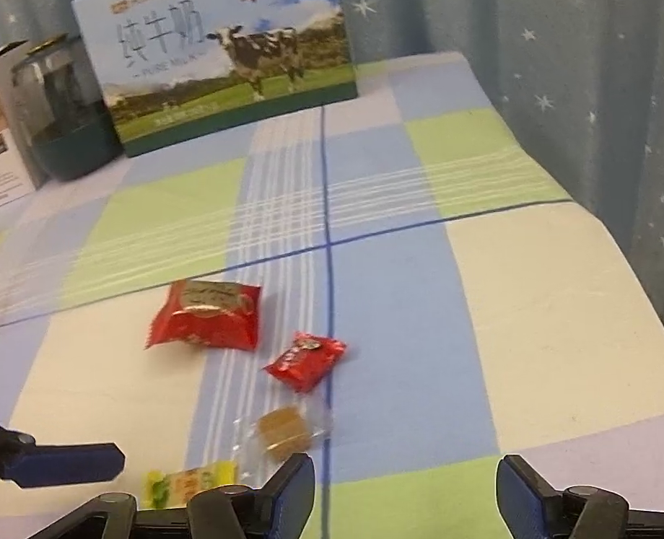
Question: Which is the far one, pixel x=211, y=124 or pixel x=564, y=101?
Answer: pixel x=564, y=101

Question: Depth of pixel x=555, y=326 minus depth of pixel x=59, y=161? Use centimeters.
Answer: -32.3

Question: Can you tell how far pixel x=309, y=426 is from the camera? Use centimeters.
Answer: 23.9

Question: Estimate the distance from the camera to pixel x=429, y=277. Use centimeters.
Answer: 31.1

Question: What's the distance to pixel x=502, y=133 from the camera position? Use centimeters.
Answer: 43.4

